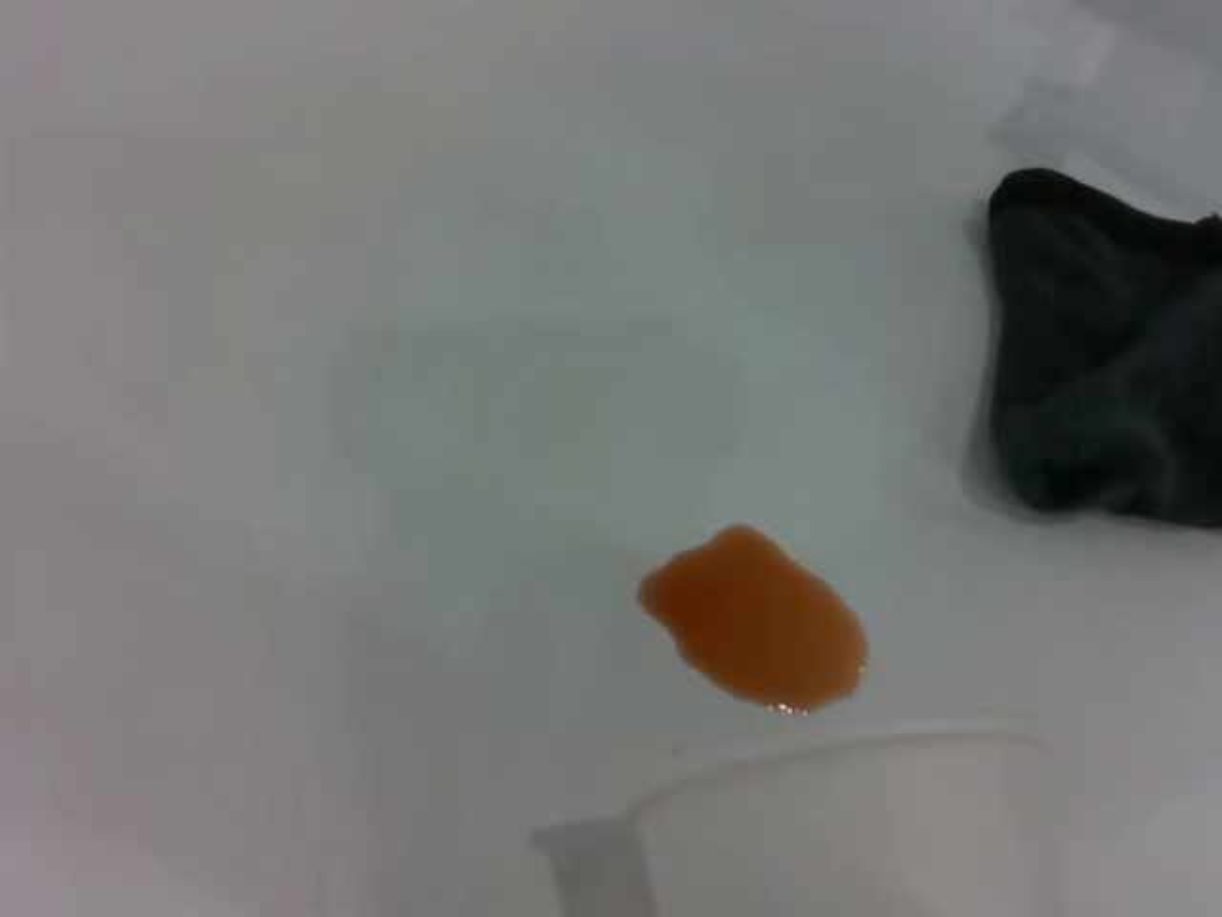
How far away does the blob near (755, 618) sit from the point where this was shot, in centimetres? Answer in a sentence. In this image, the depth of the blob near (755, 618) is roughly 26.0 cm.
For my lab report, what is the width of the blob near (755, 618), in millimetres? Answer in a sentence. In reality, the blob near (755, 618) is 48 mm wide.
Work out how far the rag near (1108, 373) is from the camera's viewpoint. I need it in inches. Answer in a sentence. The rag near (1108, 373) has a depth from the camera of 11.3 in.
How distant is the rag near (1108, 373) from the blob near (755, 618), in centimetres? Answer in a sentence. The rag near (1108, 373) lies at a distance from the blob near (755, 618) of about 11.0 cm.
